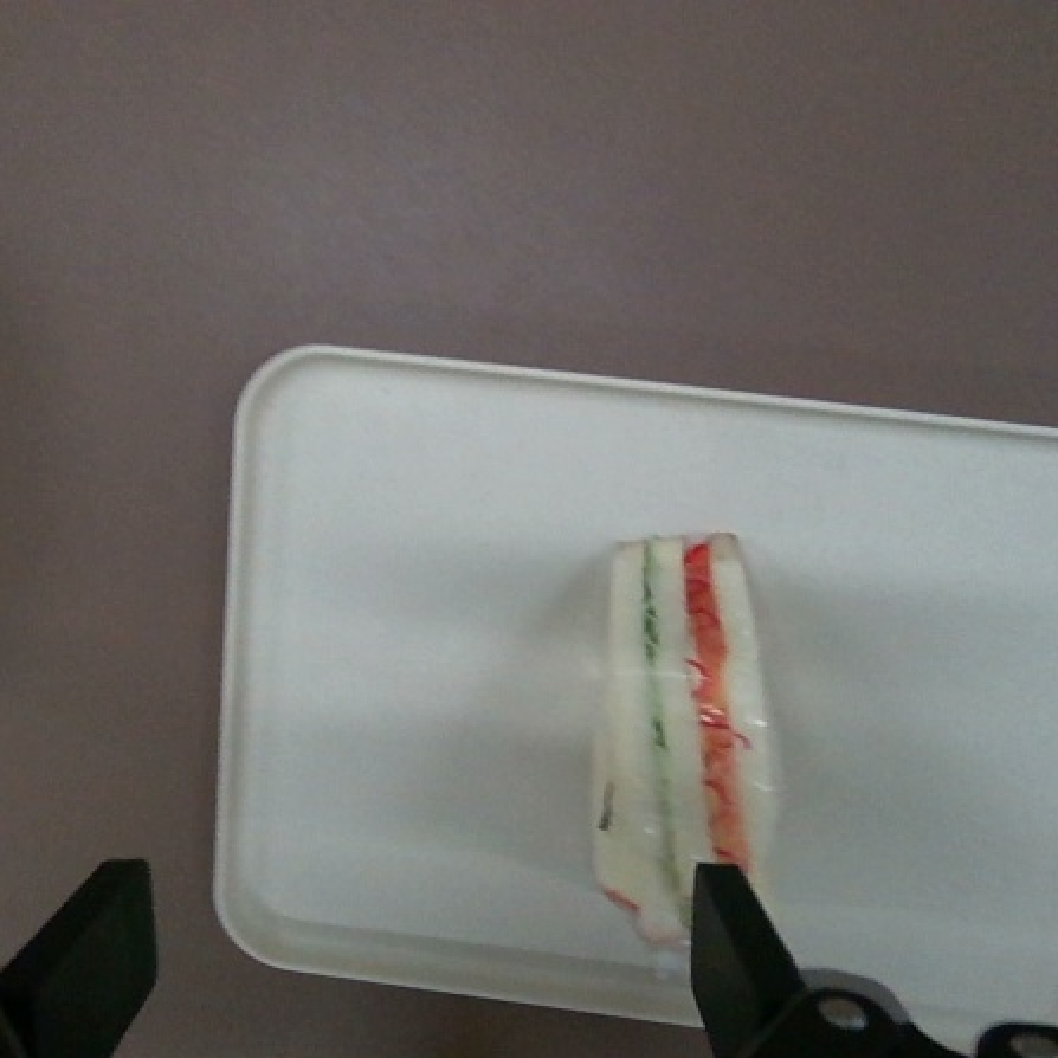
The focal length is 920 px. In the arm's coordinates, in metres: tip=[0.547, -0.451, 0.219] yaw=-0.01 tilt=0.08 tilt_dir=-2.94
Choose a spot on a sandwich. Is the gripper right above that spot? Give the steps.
Sandwich: at (682, 737)
Going straight down, the gripper lands at: (505, 616)
Error right in the image ≈ 0.064 m
Error up in the image ≈ -0.028 m
Image right, in the arm's axes = (cos(yaw), sin(yaw)) = (cos(-0.01), sin(-0.01)) = (1.000, -0.010)
Image up, in the arm's axes = (-sin(yaw), cos(yaw)) = (0.010, 1.000)
Move = error right × image right + error up × image up = 0.064 × (1.000, -0.010) + (-0.028) × (0.010, 1.000) = (0.064, -0.029) m
Target = tip + move = (0.547, -0.451) + (0.064, -0.029) = (0.611, -0.480) m
Distance to move = √(0.064² + (-0.029)²) = 0.070 m
Lined up (within 0.02 m)? 0.070 ≥ 0.02, so no
